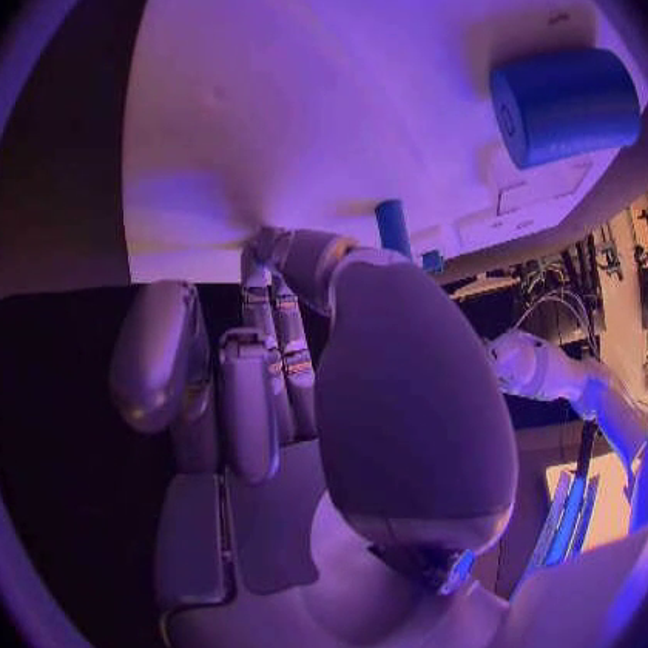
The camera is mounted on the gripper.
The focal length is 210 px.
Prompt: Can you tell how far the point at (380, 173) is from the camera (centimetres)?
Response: 9.4 centimetres

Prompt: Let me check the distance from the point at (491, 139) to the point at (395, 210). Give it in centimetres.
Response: 6.4 centimetres

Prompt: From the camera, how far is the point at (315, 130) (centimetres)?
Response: 6.5 centimetres

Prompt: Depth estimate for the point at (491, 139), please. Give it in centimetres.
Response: 6.9 centimetres

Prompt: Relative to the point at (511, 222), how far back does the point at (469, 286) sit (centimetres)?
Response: 124.5 centimetres

